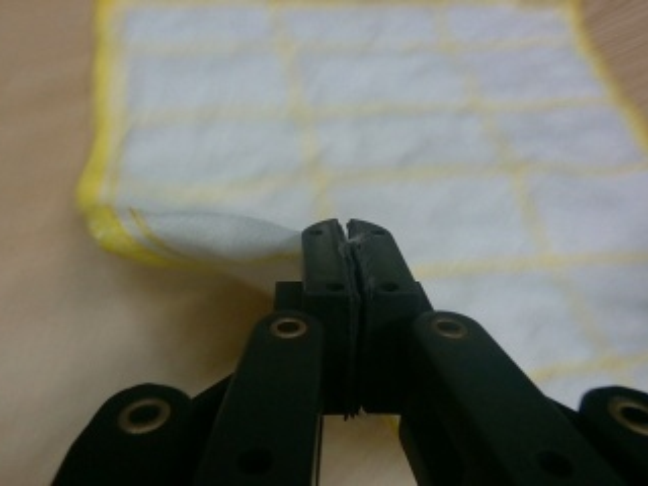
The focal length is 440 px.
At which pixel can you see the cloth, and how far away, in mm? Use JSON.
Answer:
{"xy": [399, 130], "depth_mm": 213}

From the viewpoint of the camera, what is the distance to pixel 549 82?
0.251 meters

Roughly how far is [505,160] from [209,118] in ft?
0.458

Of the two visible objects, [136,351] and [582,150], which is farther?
[582,150]

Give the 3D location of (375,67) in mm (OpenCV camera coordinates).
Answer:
(27, -93, 233)

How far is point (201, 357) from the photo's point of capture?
14.7cm

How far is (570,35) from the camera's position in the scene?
278 millimetres

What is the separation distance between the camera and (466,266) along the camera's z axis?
0.585ft

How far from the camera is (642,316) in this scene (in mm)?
185

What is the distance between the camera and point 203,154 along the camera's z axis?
0.188m

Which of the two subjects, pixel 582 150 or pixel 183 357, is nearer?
pixel 183 357

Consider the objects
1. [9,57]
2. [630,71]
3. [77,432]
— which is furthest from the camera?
[630,71]

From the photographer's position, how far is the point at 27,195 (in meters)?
0.165

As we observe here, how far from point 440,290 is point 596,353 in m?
0.064

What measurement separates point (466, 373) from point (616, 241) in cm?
17.8

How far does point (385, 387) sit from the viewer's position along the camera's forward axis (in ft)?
0.264

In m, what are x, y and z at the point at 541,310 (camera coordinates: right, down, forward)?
(0.085, 0.027, 0.177)

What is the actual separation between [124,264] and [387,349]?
11.6 centimetres
